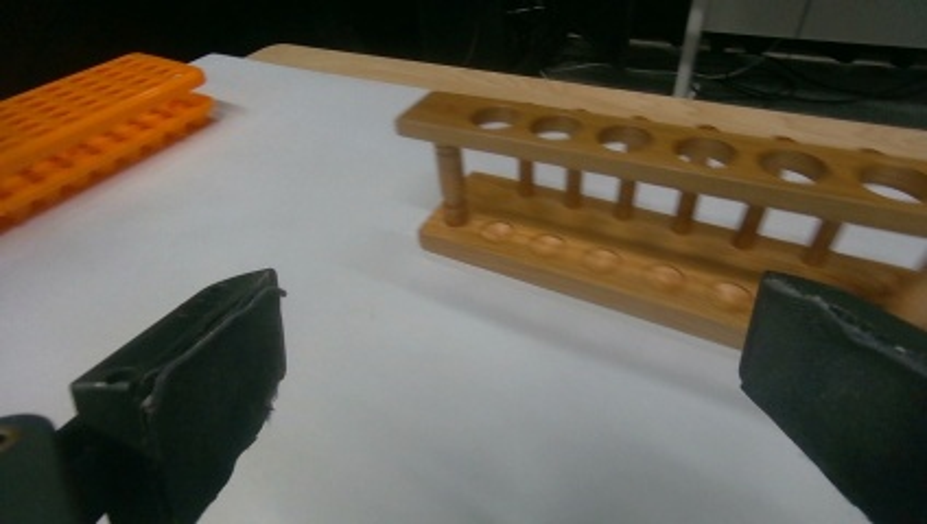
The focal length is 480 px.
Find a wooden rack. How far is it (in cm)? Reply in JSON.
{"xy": [670, 267], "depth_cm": 23.5}
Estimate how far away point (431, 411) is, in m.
0.208
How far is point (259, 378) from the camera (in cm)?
7.8
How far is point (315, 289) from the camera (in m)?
0.272
